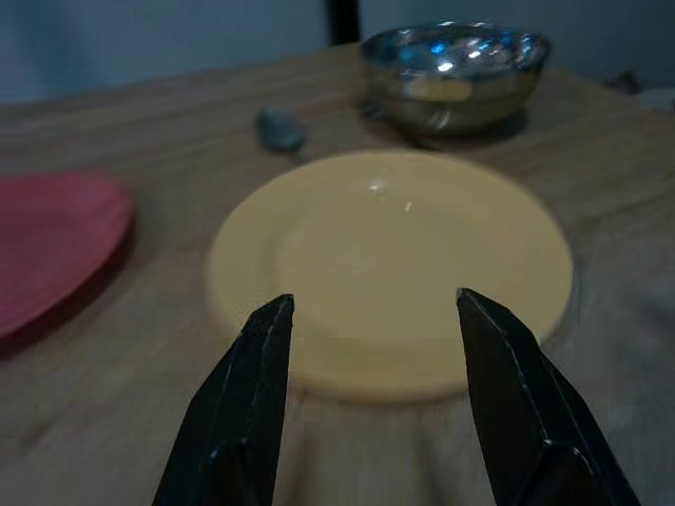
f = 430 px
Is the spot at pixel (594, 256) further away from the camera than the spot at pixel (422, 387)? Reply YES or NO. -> YES
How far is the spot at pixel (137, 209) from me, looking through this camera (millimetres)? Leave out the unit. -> 334
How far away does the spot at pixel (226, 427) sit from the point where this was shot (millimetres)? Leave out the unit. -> 66
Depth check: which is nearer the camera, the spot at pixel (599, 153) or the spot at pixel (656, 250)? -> spot at pixel (656, 250)
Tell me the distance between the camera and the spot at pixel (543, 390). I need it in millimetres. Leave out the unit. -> 71
